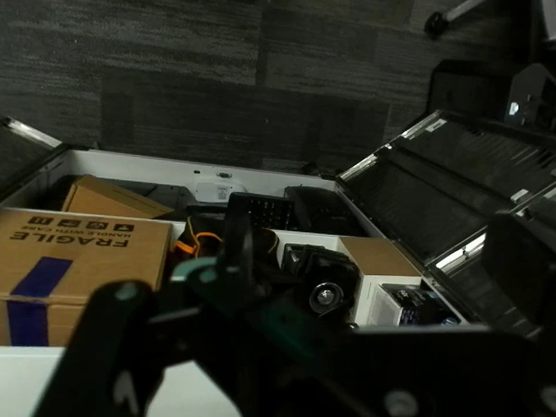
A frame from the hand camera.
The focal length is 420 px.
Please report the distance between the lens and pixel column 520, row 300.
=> about 13.3 centimeters
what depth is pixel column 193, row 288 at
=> about 11.1 centimeters
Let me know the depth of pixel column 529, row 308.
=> about 12.7 centimeters
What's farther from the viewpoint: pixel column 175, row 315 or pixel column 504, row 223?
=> pixel column 504, row 223
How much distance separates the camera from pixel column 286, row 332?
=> about 8.5 centimeters
